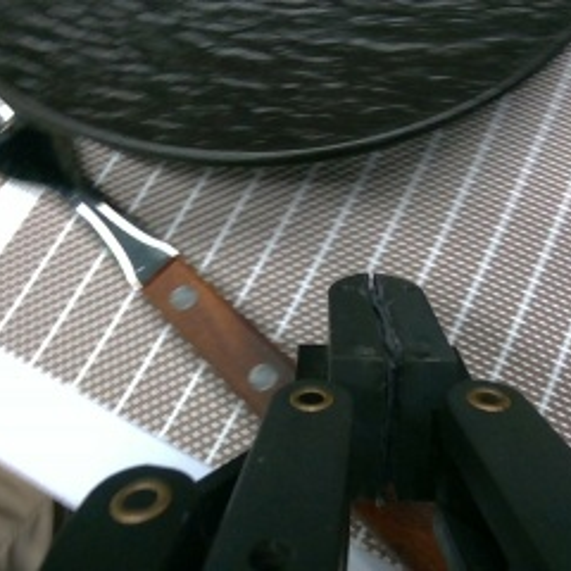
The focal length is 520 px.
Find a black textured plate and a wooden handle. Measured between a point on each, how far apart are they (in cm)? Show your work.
Black textured plate: at (231, 79), depth ≈ 12.9 cm
Wooden handle: at (253, 365), depth ≈ 11.4 cm
Difference across the image ≈ 7.0 cm
Depth difference = 12.9 - 11.4 = 1.5 cm
Total distance = √(difference across the image² + depth difference²) = √(7.0² + 1.5²) = 7.2 cm
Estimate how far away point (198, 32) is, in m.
0.138
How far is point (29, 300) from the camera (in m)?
0.131
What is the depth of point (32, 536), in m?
0.245
